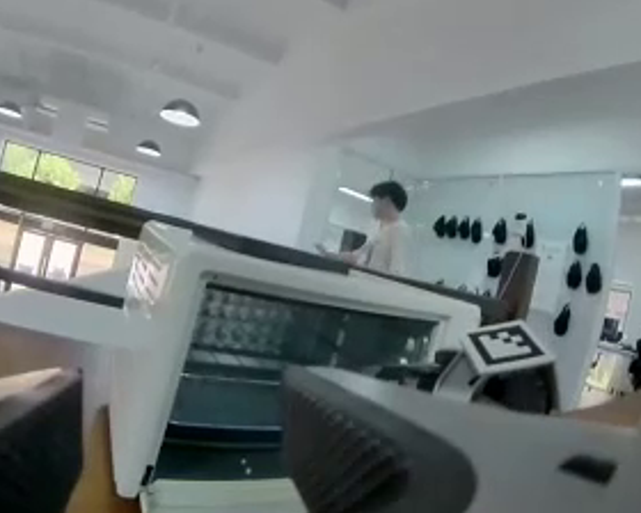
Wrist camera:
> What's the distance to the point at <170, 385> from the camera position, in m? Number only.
0.271
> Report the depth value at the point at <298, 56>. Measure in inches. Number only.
158.9
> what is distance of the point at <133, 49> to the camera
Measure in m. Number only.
3.908
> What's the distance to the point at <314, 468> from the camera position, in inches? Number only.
3.5
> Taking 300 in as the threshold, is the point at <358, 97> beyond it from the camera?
no
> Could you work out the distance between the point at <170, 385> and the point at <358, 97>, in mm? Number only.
3239
